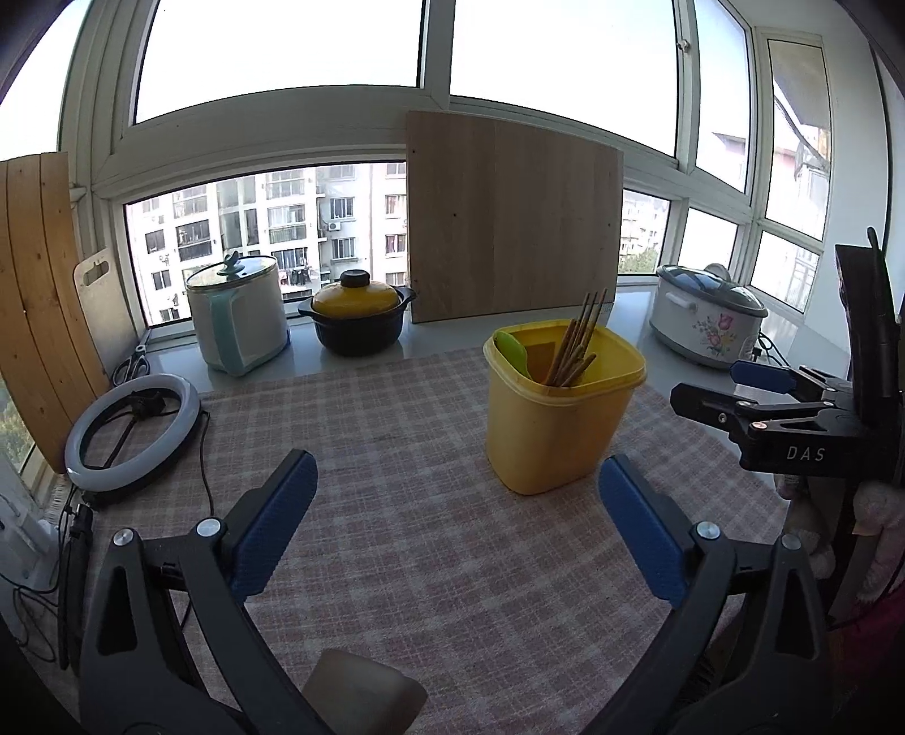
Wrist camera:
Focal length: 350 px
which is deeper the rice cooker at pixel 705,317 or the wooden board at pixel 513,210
wooden board
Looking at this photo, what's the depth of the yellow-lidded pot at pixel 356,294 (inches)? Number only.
20.9
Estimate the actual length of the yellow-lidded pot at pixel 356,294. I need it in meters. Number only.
0.137
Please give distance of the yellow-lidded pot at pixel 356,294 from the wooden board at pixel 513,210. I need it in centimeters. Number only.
36.5
